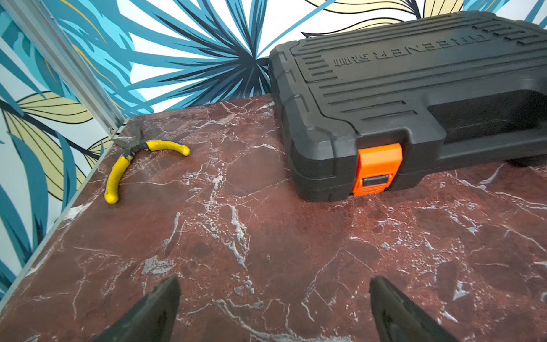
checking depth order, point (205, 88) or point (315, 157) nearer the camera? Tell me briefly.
Between point (205, 88) and point (315, 157), the one more in the foreground is point (315, 157).
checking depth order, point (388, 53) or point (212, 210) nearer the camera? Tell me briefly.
Comparing point (388, 53) with point (212, 210), the nearer to the camera is point (212, 210).
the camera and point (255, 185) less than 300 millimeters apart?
yes
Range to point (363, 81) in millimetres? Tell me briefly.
Along the camera's viewing axis, point (363, 81) is 228 millimeters out.
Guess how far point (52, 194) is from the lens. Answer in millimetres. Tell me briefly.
From the viewpoint of this photo, point (52, 194) is 308 millimeters away.
